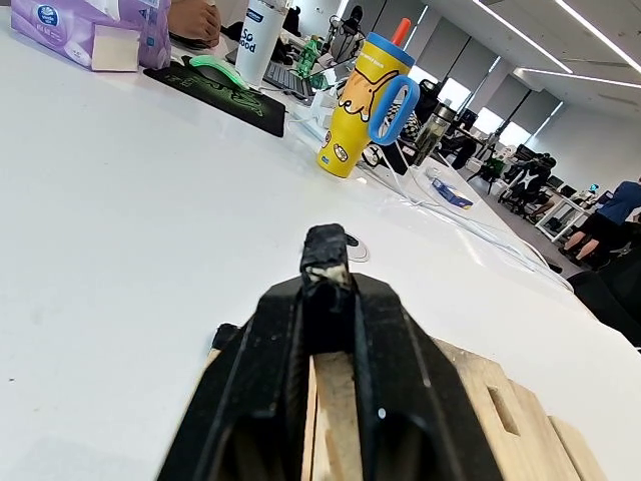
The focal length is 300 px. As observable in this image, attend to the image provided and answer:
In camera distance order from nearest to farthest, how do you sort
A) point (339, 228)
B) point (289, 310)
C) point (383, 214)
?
point (289, 310) → point (339, 228) → point (383, 214)

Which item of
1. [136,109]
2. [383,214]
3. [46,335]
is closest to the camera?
[46,335]

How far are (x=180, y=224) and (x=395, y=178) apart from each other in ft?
1.924

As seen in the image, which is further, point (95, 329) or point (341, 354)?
point (95, 329)

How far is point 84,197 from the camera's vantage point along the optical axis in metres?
0.228

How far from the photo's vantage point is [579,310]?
1.976 ft

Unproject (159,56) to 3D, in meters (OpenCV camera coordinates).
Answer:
(-0.287, -0.352, 0.521)

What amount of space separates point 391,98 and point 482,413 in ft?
1.430

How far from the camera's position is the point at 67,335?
0.154 m

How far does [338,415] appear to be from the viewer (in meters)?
0.086

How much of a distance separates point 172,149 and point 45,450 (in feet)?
1.016

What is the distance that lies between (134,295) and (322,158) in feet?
1.422

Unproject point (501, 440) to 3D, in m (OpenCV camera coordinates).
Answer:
(0.118, 0.121, 0.205)

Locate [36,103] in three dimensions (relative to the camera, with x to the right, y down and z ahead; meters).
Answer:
(-0.281, -0.153, 0.289)

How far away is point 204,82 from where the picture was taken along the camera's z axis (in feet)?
1.983

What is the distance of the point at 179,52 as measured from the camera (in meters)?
0.687

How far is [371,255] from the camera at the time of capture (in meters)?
0.376

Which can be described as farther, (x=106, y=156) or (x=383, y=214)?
(x=383, y=214)

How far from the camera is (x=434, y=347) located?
6.5 cm

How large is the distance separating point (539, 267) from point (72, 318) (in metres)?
0.843

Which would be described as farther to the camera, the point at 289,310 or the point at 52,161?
the point at 52,161

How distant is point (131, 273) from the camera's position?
198 mm

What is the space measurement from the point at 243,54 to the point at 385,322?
2.906 feet
